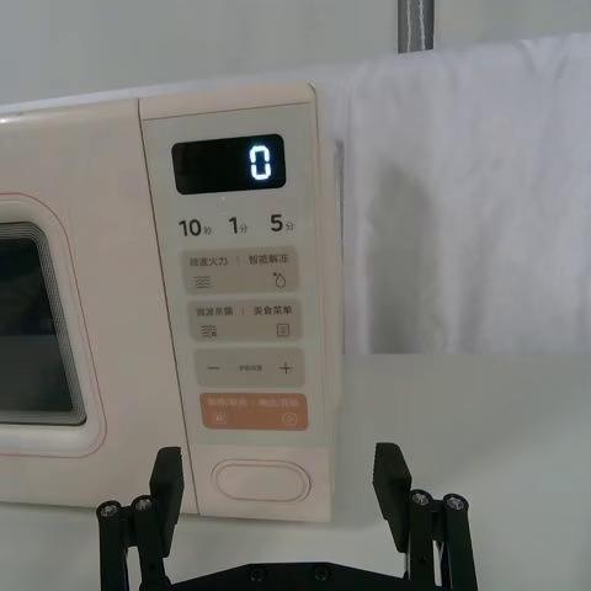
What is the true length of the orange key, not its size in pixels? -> 5.7 cm
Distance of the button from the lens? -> 27.6 cm
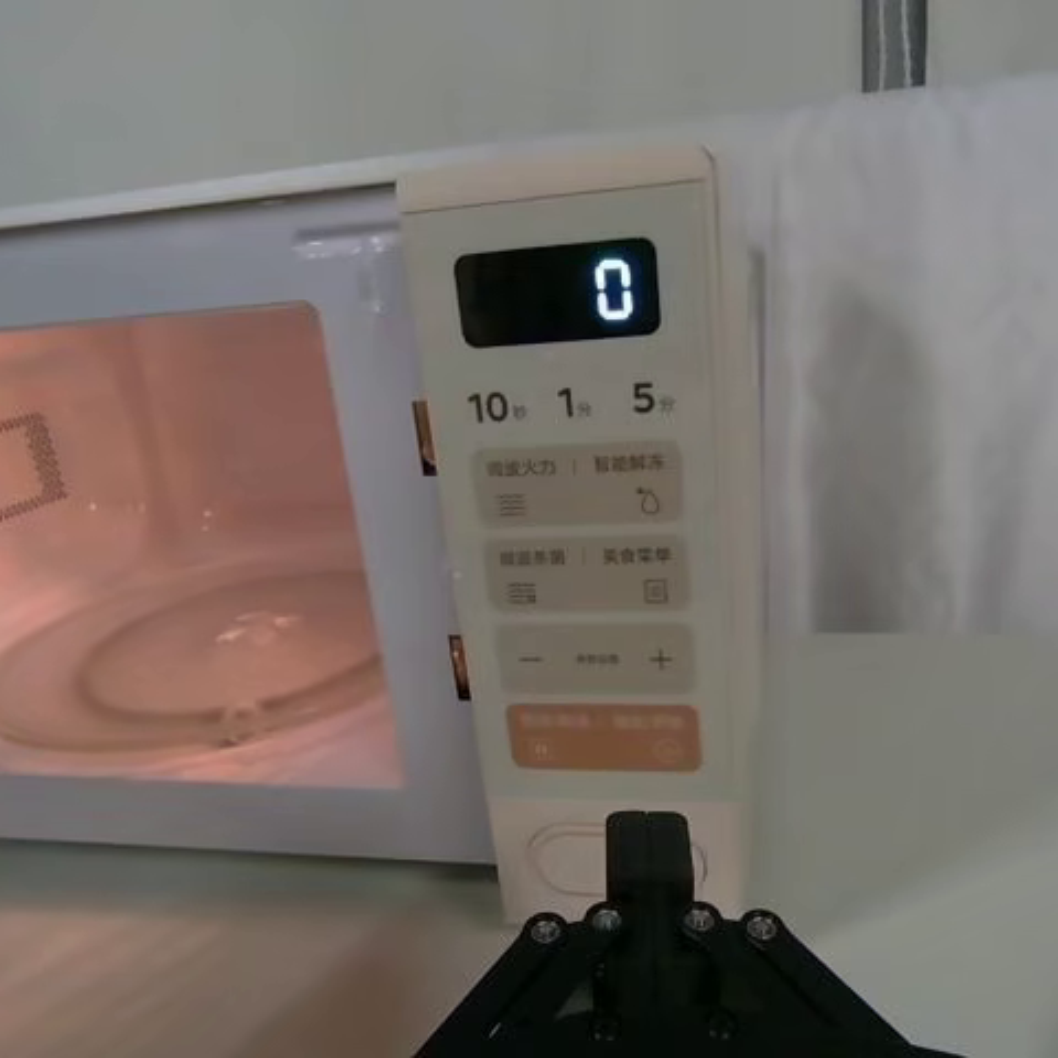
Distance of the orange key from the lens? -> 26.0 cm
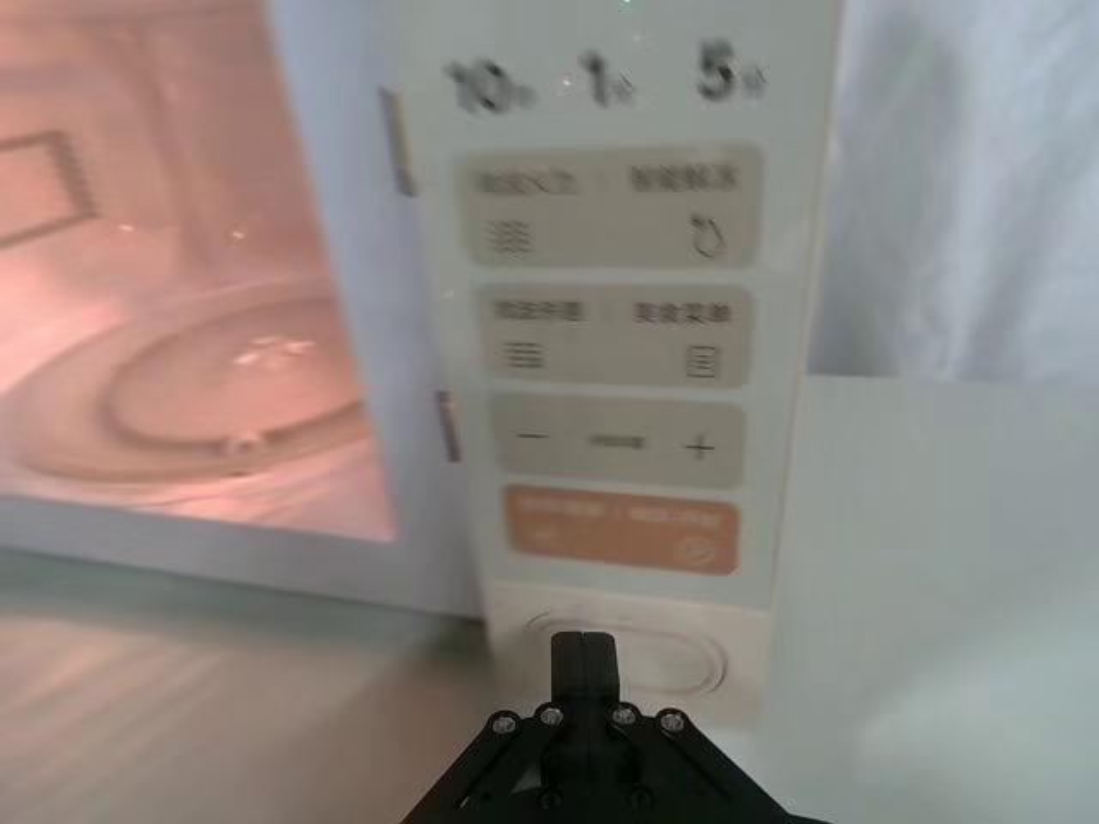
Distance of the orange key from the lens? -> 16.8 cm
